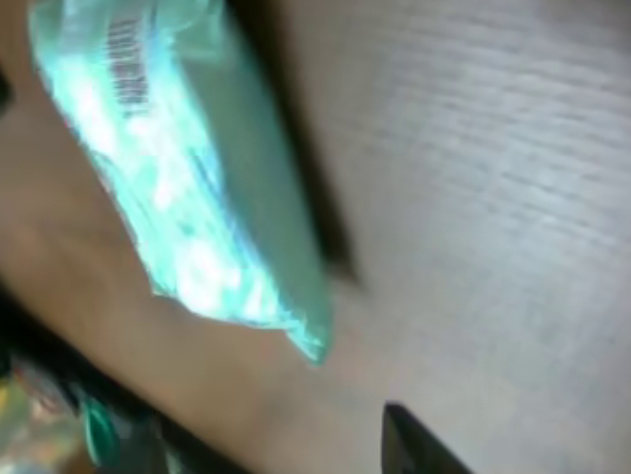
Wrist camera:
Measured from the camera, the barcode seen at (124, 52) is 0.129 m away.
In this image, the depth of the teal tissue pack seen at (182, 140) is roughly 0.137 m.
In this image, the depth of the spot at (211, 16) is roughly 0.129 m.
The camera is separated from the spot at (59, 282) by 0.357 m.
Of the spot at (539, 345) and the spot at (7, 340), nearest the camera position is the spot at (539, 345).
